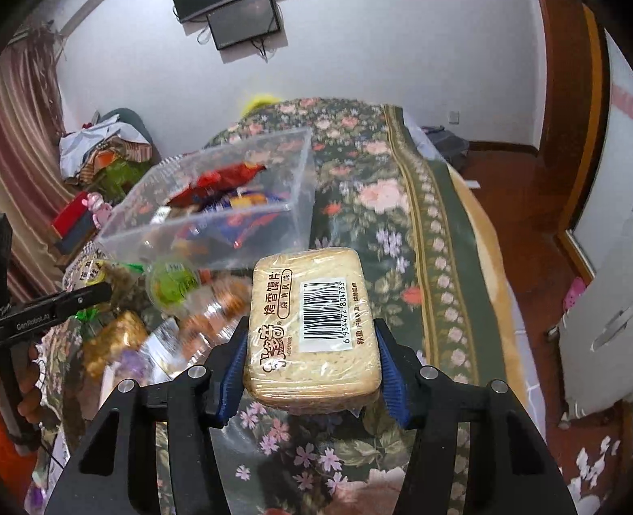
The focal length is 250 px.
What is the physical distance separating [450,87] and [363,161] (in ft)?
4.79

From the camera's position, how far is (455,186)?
0.25 m

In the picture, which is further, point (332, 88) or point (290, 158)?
point (332, 88)

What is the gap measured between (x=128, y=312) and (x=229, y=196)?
0.16 m

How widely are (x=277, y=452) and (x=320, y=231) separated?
0.637 feet

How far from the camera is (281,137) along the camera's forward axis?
0.910 ft

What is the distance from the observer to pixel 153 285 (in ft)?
0.63

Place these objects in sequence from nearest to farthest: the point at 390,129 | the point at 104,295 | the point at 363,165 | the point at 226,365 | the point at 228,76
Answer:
1. the point at 226,365
2. the point at 104,295
3. the point at 363,165
4. the point at 390,129
5. the point at 228,76

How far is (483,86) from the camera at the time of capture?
113.1cm

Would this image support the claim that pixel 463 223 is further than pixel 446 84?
No

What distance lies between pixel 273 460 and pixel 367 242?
0.632ft

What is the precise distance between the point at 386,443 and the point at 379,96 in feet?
5.50

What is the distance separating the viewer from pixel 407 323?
17.0 centimetres

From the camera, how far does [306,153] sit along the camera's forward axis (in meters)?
0.22

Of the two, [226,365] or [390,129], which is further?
[390,129]

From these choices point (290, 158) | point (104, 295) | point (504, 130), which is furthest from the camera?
point (504, 130)

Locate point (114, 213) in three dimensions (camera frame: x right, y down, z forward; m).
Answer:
(-0.257, -0.058, 0.240)

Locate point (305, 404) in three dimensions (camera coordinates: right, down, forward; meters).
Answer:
(-0.004, 0.058, 0.088)

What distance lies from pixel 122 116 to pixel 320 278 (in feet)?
6.62

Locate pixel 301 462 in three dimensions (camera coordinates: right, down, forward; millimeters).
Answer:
(-9, 124, 114)

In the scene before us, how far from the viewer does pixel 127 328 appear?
171 mm

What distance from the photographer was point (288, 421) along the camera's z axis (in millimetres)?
135

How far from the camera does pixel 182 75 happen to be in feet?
3.69
